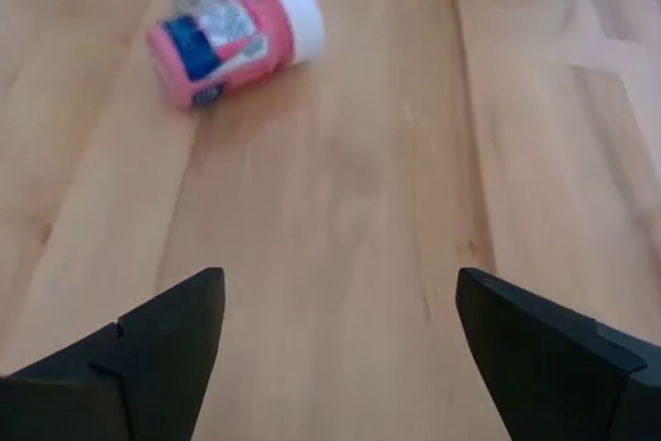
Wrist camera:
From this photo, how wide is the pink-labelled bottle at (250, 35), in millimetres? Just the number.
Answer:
37
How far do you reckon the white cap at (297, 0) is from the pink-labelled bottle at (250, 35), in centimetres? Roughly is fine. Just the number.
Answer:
3
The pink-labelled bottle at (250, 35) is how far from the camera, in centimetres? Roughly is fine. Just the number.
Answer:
19
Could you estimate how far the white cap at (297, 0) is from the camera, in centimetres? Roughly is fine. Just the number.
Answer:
20
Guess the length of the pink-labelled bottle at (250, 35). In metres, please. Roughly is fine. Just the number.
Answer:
0.08
